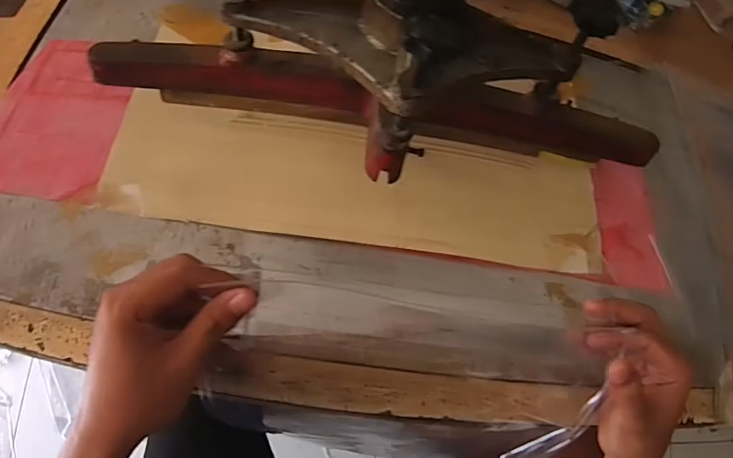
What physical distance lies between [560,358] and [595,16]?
262 mm

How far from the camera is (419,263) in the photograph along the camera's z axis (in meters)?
0.42

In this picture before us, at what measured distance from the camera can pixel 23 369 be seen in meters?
1.08

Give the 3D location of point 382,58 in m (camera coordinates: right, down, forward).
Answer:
(0.011, -0.109, 0.324)

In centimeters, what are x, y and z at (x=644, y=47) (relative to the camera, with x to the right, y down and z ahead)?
(38.1, -24.8, 61.3)

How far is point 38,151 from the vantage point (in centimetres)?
40.9

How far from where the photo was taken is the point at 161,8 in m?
0.51

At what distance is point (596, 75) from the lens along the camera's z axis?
1.872 feet

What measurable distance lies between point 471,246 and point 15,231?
0.39m

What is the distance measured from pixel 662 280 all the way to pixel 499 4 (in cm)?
37.6

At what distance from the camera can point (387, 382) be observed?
37.3 cm

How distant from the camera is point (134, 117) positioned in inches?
17.29

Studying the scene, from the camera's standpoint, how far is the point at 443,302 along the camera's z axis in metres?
0.41

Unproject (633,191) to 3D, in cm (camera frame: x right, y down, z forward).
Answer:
(27.3, -3.9, 48.6)

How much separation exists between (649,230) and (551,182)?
0.377 ft

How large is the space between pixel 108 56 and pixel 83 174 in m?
0.11

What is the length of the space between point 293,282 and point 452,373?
0.454 ft

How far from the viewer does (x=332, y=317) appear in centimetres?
38.6
